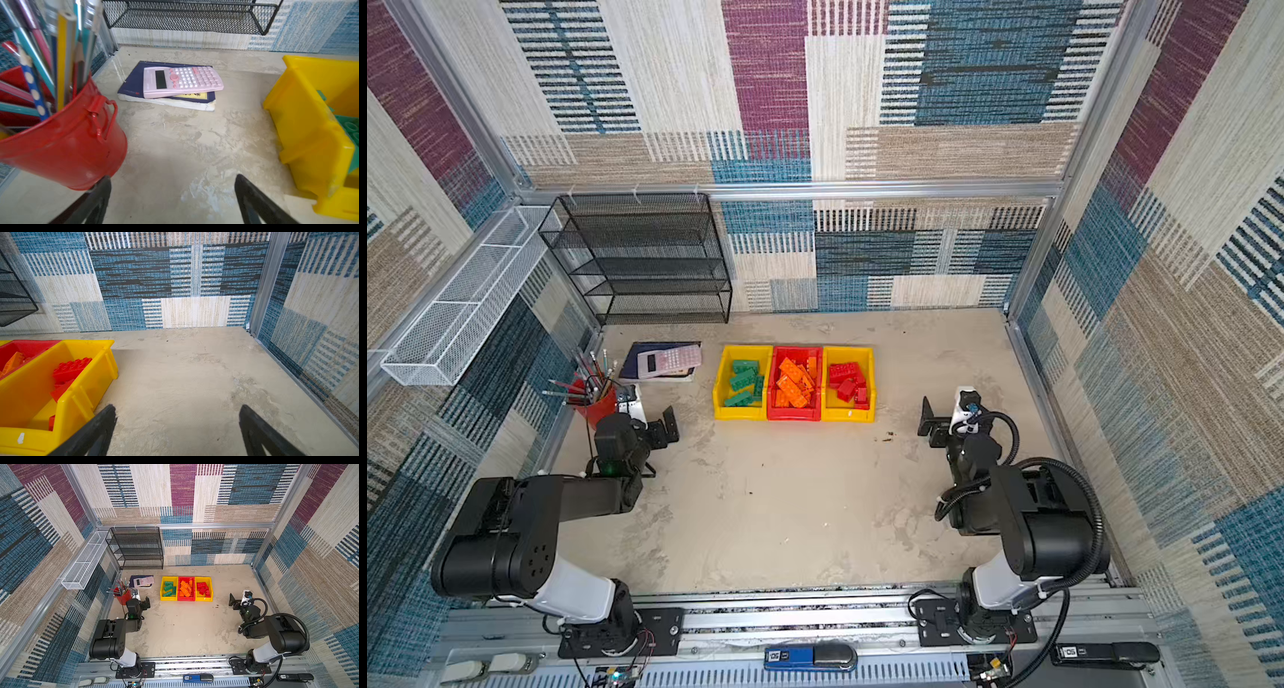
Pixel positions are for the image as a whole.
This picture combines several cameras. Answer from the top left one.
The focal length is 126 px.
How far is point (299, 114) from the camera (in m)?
0.150
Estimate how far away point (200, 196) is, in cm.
14.8
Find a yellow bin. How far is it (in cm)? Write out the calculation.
Position in the image: (303, 120)
Edges: (311, 57), (311, 198)
Apparent span = 198 - 57 = 141 px
Physical span ≈ 17.1 cm
Depth = focal length · physical span / apparent span = 126 · 17.1 / 141 = 15.3 cm
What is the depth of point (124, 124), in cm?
21.4
